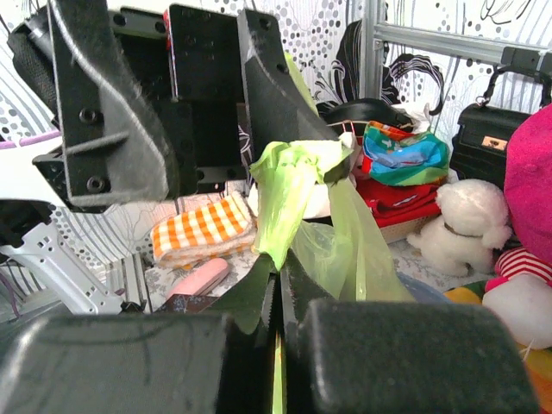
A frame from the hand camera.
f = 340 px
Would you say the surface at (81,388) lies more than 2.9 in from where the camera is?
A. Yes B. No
B
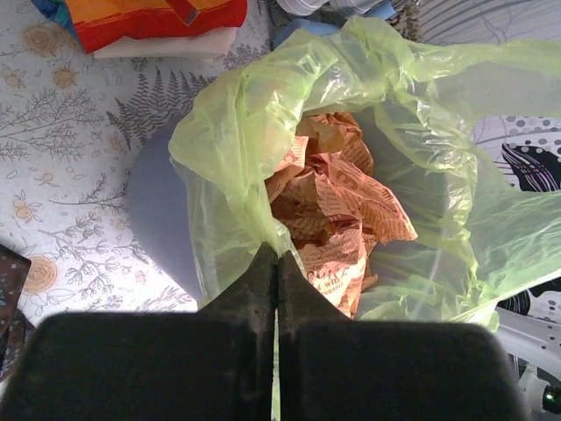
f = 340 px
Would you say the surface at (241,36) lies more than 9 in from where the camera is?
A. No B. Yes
B
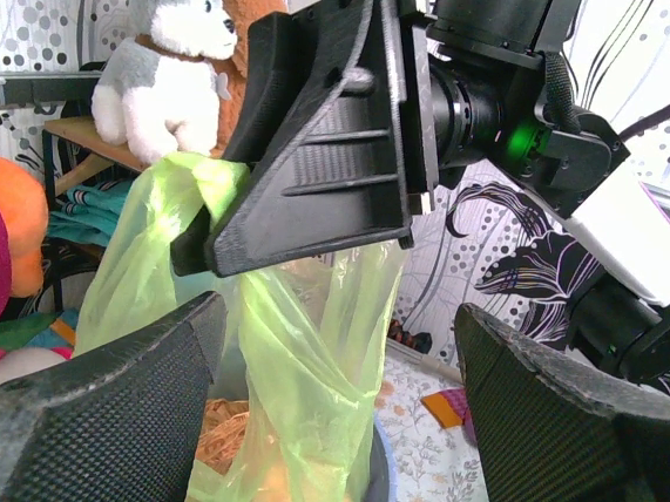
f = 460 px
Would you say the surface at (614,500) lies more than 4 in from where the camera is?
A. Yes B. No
B
